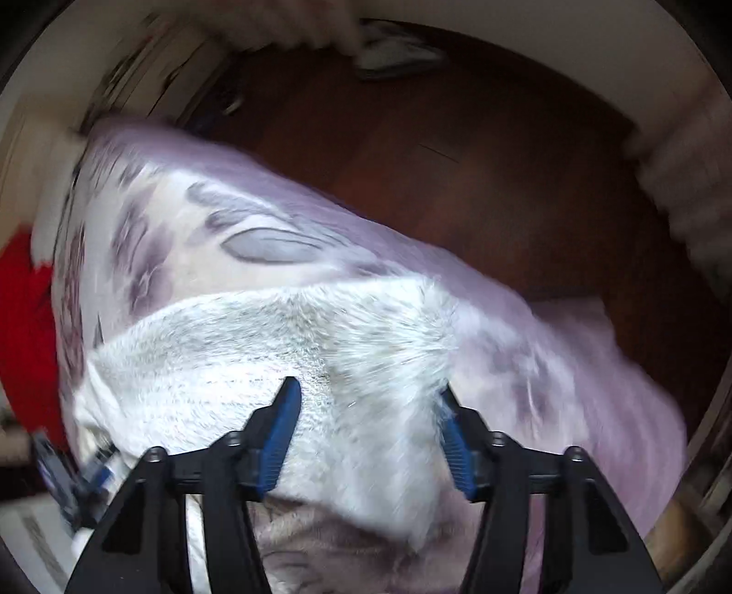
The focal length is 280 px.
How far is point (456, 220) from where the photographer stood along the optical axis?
2.040ft

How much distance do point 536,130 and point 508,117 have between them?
0.08 metres

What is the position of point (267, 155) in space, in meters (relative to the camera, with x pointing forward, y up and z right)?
(0.817, 0.467, -0.330)

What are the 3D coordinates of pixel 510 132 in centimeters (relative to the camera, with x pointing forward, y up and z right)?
(57.9, 43.3, 36.6)

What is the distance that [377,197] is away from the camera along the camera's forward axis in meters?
0.69

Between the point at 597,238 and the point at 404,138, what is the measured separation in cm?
55.6

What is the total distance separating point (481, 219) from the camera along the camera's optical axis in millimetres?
602

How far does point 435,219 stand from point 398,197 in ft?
0.36

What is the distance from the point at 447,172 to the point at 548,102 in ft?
1.33

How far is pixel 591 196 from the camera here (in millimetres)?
507

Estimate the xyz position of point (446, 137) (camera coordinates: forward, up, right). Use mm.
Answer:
(635, 418, 202)

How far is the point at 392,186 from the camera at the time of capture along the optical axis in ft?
2.23

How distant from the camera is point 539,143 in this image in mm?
553

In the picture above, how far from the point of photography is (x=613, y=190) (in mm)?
481

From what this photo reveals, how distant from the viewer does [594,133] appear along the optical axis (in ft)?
1.61

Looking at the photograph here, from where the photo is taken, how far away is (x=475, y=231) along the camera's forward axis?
0.61 metres

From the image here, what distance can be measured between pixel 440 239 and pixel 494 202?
0.531 ft

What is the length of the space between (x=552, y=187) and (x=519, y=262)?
218 mm
